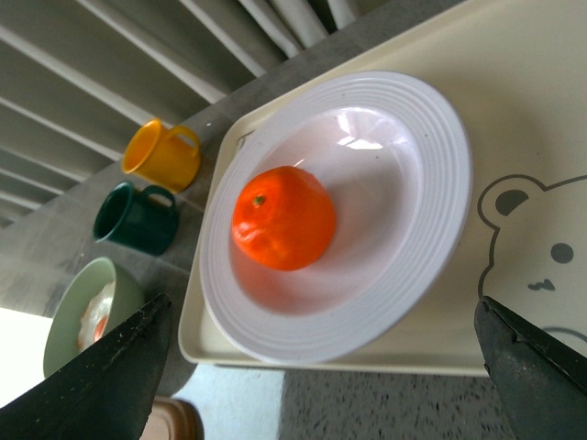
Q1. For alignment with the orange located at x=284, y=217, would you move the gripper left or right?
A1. left

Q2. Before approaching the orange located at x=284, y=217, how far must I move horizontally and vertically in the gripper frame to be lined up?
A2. left 1.4 centimeters, down 4.4 centimeters

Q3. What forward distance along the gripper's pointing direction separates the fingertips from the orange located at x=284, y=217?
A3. 13.0 centimeters

